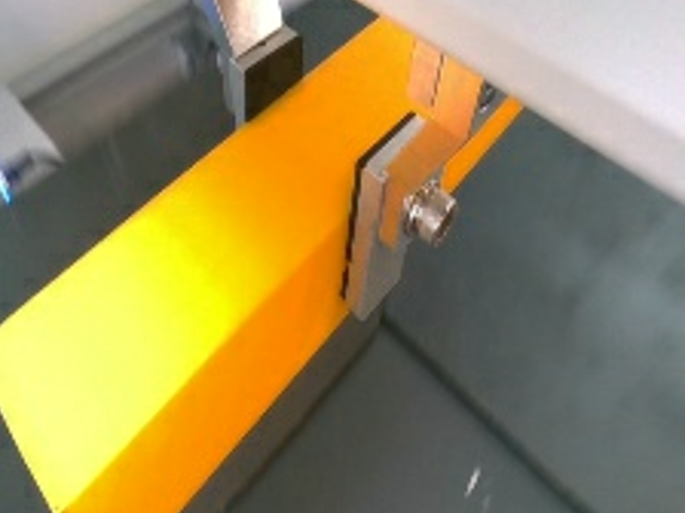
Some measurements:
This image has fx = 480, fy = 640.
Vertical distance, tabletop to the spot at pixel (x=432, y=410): 0.0 cm
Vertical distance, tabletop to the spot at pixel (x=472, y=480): 0.0 cm
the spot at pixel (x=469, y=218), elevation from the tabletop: 7.0 cm
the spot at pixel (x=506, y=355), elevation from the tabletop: 3.2 cm
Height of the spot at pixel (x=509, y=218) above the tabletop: 8.0 cm
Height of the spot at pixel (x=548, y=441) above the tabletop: 1.6 cm
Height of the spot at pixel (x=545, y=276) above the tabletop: 6.9 cm
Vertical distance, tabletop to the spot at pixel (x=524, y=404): 2.1 cm
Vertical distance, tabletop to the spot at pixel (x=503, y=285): 5.5 cm
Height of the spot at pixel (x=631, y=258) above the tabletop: 9.3 cm
